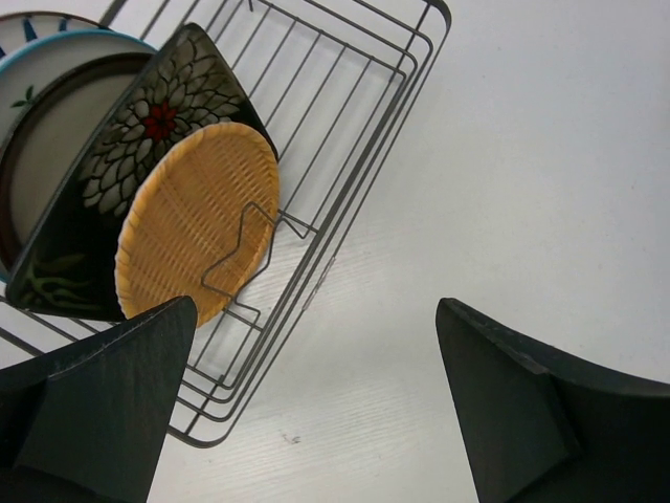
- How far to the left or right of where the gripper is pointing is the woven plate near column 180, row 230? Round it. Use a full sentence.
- Taken left-right from the claw, the woven plate near column 180, row 230 is located 0.10 m left.
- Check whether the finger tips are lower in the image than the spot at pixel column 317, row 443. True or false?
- False.
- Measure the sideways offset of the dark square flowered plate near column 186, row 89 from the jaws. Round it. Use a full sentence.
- In the left-right direction, the dark square flowered plate near column 186, row 89 is displaced from the claw by 0.09 m left.
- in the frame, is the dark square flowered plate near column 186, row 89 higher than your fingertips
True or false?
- True.
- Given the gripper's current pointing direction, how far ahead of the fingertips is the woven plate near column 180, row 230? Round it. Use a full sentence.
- Ignoring sideways offset, the woven plate near column 180, row 230 is ahead of the fingertips along the gripper's axis by 0.12 m.
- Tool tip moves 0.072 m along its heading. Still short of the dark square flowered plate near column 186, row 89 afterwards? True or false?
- True.
